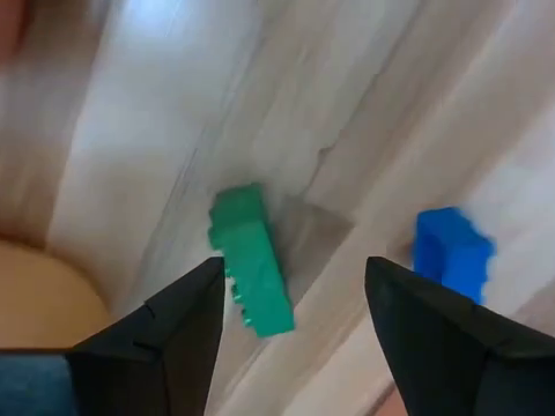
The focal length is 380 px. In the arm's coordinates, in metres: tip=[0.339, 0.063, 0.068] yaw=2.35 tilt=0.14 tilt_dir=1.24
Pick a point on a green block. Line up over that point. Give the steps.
Green block: at (250, 275)
Going straight down, the gripper lands at: (274, 189)
Gap right in the image ≈ -0.012 m
Gap up in the image ≈ -0.026 m
Image right, in the arm's axes = (cos(yaw), sin(yaw)) = (cos(2.35), sin(2.35)) = (-0.703, 0.711)
Image up, in the arm's axes = (-sin(yaw), cos(yaw)) = (-0.711, -0.703)
Move = gap right × image right + gap up × image up = -0.012 × (-0.703, 0.711) + (-0.026) × (-0.711, -0.703) = (0.027, 0.010) m
Target = tip + move = (0.339, 0.063) + (0.027, 0.010) = (0.366, 0.073) m
Distance to move = √(0.027² + 0.010²) = 0.029 m
Lined up before the move (within 0.02 m)? 0.029 ≥ 0.02, so no
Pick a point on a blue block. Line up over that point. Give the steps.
Blue block: at (451, 251)
Going straight down, the gripper lands at: (274, 189)
Gap right in the image ≈ 0.072 m
Gap up in the image ≈ -0.020 m
Image right, in the arm's axes = (cos(yaw), sin(yaw)) = (cos(2.35), sin(2.35)) = (-0.703, 0.711)
Image up, in the arm's axes = (-sin(yaw), cos(yaw)) = (-0.711, -0.703)
Move = gap right × image right + gap up × image up = 0.072 × (-0.703, 0.711) + (-0.020) × (-0.711, -0.703) = (-0.036, 0.065) m
Target = tip + move = (0.339, 0.063) + (-0.036, 0.065) = (0.303, 0.128) m
Distance to move = √((-0.036)² + 0.065²) = 0.074 m
Lined up before the move (within 0.02 m)? 0.074 ≥ 0.02, so no
